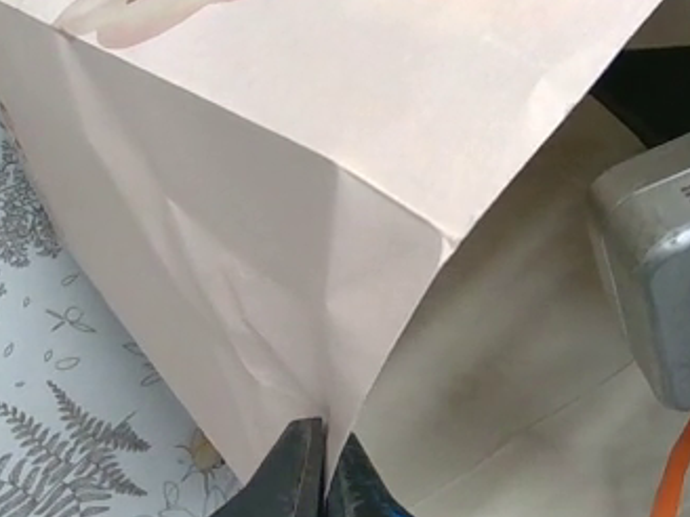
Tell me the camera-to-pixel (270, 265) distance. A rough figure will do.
0.13 m
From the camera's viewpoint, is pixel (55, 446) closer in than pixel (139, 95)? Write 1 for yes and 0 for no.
0
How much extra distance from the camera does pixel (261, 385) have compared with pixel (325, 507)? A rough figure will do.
0.03 m
